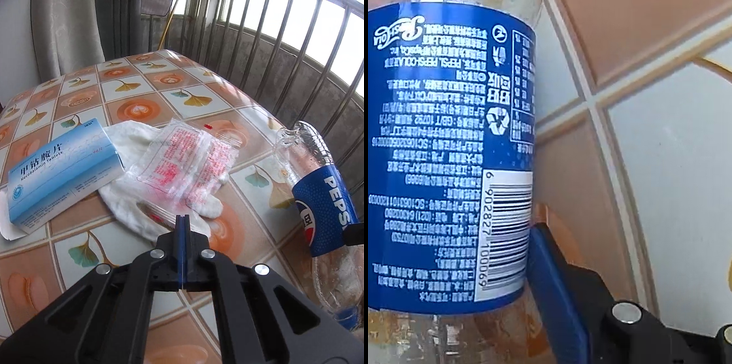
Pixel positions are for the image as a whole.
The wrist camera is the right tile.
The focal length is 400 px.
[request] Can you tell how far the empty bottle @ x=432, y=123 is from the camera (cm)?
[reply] 9.5 centimeters.
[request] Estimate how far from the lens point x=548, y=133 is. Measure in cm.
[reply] 13.6 centimeters.
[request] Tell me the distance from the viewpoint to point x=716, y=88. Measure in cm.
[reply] 10.3 centimeters.
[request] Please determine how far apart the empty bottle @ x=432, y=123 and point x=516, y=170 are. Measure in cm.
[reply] 2.6 centimeters.
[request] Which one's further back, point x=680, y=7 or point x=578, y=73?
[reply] Point x=578, y=73.
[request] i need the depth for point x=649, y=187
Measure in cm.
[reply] 11.4 centimeters.
